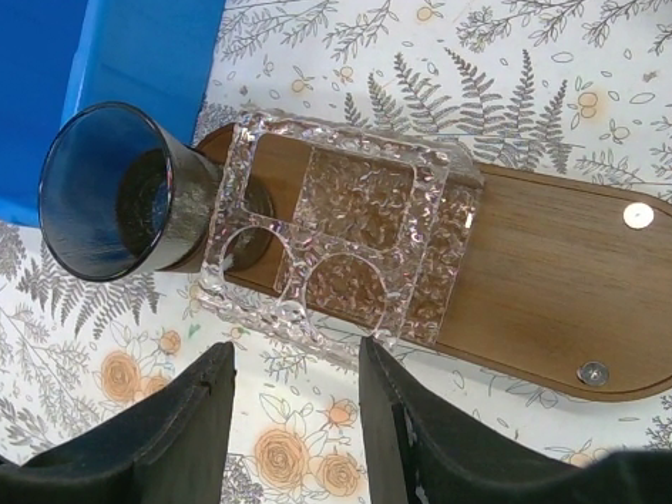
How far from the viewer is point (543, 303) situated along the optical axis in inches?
11.02

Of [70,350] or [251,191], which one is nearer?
[251,191]

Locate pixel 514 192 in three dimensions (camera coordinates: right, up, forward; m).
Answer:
(0.089, 0.029, 0.288)

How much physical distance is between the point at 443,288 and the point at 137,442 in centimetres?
23.5

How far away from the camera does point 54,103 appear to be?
1.415ft

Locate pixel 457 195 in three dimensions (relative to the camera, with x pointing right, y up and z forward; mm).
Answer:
(62, 29, 296)

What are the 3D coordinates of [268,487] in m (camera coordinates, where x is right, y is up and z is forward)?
(-0.045, -0.157, 0.362)

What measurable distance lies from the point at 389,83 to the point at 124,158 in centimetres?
16.2

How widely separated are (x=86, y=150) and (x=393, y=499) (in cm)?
24.4

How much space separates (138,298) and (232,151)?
0.665 ft

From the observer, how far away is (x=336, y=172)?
32.3 centimetres

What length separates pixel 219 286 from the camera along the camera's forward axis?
259mm

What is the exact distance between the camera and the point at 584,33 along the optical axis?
12.00 inches

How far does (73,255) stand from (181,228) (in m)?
0.060

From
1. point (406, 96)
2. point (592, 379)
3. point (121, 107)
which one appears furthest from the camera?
point (406, 96)

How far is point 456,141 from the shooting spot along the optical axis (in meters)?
0.328

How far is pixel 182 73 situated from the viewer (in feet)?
1.216

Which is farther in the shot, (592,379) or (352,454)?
(352,454)

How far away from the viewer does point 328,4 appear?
1.193 feet

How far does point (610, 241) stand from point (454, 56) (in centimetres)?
13.7

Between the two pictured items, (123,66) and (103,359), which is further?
(103,359)

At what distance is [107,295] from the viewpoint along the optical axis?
42.4cm

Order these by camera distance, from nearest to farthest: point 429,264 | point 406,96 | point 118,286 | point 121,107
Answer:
1. point 121,107
2. point 429,264
3. point 406,96
4. point 118,286
